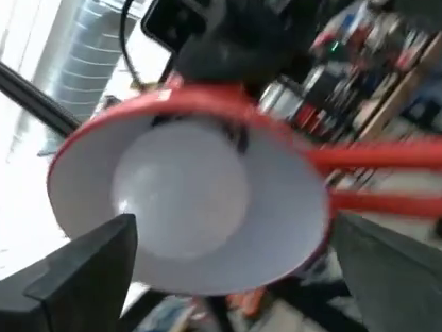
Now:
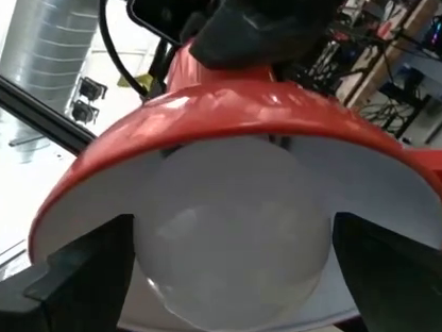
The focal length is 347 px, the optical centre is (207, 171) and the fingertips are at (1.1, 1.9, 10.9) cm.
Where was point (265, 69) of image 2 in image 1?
[237, 83]
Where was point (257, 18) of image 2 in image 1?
[230, 46]
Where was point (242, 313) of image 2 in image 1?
[180, 245]
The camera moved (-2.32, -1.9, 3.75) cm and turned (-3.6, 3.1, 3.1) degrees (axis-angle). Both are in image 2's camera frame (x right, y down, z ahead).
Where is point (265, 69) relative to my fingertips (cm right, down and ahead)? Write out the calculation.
Match in image 1: (237, 83)
Lens distortion: small
Without the rotation = (237, 83) rotated by (3.6, -3.1, -3.1) degrees = (213, 59)
Shift in x = 213 - 265 = -52 px
Pixels from centre = 213 - 207 = 6 px
Depth = (focal length * move right - pixels from centre * move ahead) / shift = (347 * (-2.32) - 6 * 3.75) / (-52) = (-805.04 - 22.5) / (-52) = -827.54 / (-52) = 15.9 cm
Right of the camera = (x - centre x) * depth / focal length = (265 - 207) * 15.9 / 347 = 2.7 cm
Down from the camera = (y - centre y) * depth / focal length = (69 - 171) * 15.9 / 347 = -4.7 cm
Offset = (right, down, depth) - fingertips = (2.7, -4.7, 15.9) - (1.1, 1.9, 10.9) = (1.6, -6.6, 5.0) cm
Between the fingers? no
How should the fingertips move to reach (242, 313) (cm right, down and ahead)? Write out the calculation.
Match in image 1: (180, 245)
Lens distortion: small
Without the rotation = (180, 245) rotated by (3.6, -3.1, -3.1) degrees = (165, 225)
Shift in y = 225 - 313 = -88 px
Pixels from centre = 225 - 171 = 54 px
Depth = (focal length * move down - pixels from centre * move ahead) / shift = (347 * (-1.9) - 54 * 3.75) / (-88) = (-659.3 - 202.5) / (-88) = -861.8 / (-88) = 9.8 cm
Right of the camera = (x - centre x) * depth / focal length = (242 - 207) * 9.8 / 347 = 1.0 cm
Down from the camera = (y - centre y) * depth / focal length = (313 - 171) * 9.8 / 347 = 4.0 cm
Offset = (right, down, depth) - fingertips = (1.0, 4.0, 9.8) - (1.1, 1.9, 10.9) = (-0.1, 2.1, -1.1) cm
Between the fingers? maybe
